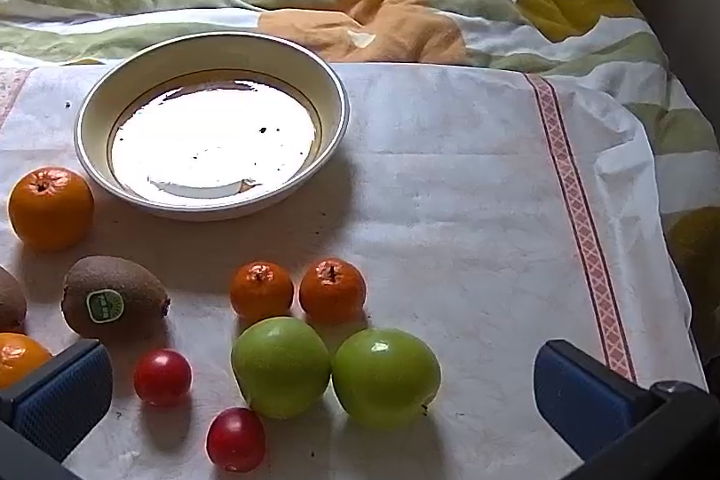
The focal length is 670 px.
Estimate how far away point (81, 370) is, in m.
0.116
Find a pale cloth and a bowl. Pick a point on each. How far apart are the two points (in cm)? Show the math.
Pale cloth: at (439, 194), depth ≈ 46.6 cm
Bowl: at (211, 126), depth ≈ 50.5 cm
Gap across the image ≈ 17.5 cm
Depth gap = 50.5 - 46.6 = 3.9 cm
Total distance = √(gap across the image² + depth gap²) = √(17.5² + 3.9²) = 17.9 cm
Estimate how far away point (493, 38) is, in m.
0.889
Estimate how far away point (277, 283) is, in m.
0.380
